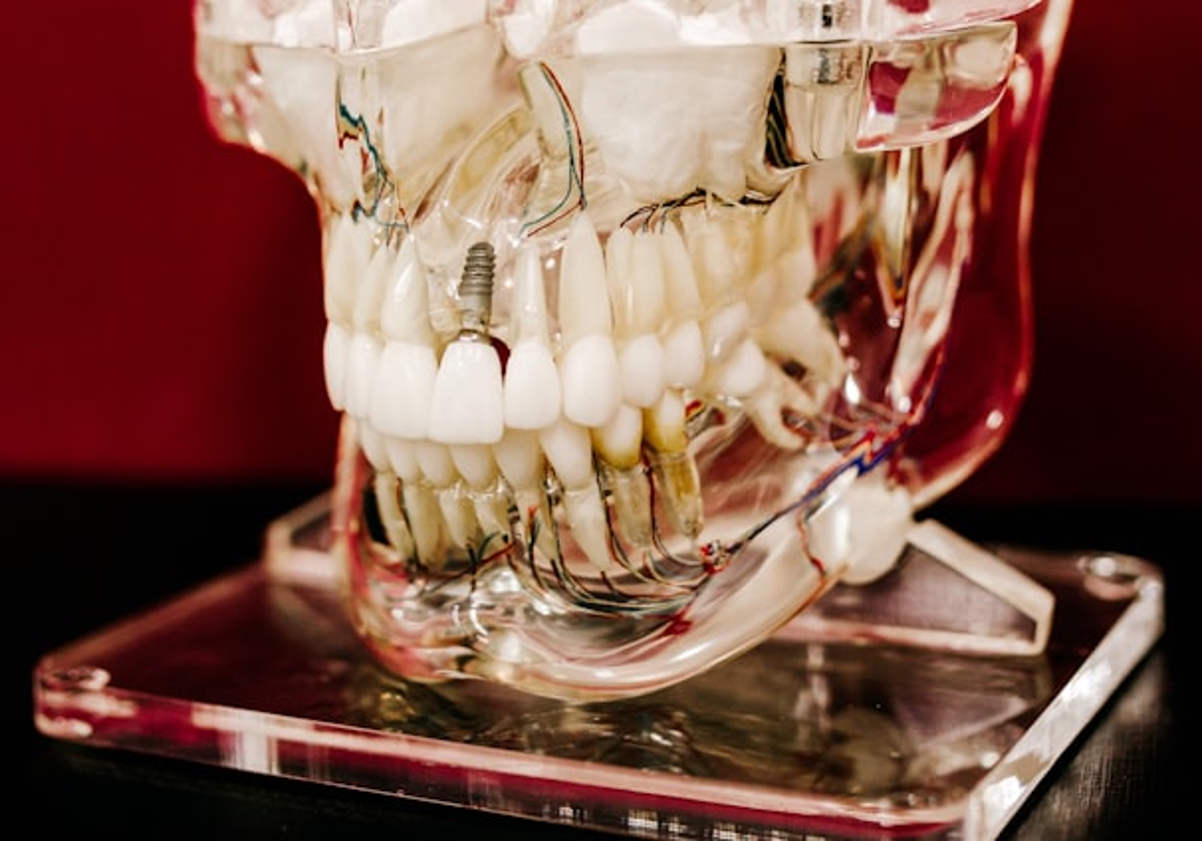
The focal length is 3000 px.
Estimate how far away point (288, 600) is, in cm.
45.4
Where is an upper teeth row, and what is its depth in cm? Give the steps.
Location: (596, 340)
Edges: (326, 360), (810, 300)
Size in pixels = √((810 - 326)² + (360 - 300)²) = 488 px
True size ≈ 6.0 cm
Distance = focal length × true size / size in pixels = 3000 × 6.0 / 488 = 36.9 cm
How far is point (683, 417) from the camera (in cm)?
37.6
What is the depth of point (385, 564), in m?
0.394
